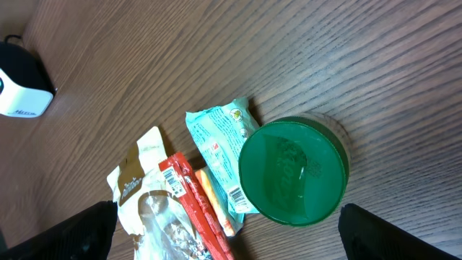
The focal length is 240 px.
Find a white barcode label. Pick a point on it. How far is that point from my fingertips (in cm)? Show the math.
Where the fingertips would meet: at (228, 215), depth ≈ 9.5 cm
White barcode label: at (170, 175), depth ≈ 24.9 cm
Ahead = object depth - fingertip depth = 24.9 - 9.5 = 15.4 cm
Right of the fingertips ≈ -6.1 cm
Down from the fingertips ≈ 1.5 cm
Straight-line distance = sqrt(ahead^2 + right^2 + down^2) = sqrt(15.4^2 + (-6.1)^2 + 1.5^2) = 16.6 cm
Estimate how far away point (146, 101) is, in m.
0.310
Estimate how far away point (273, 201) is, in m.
0.146
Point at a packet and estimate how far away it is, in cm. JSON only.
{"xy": [221, 126], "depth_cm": 22.3}
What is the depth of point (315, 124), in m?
0.141
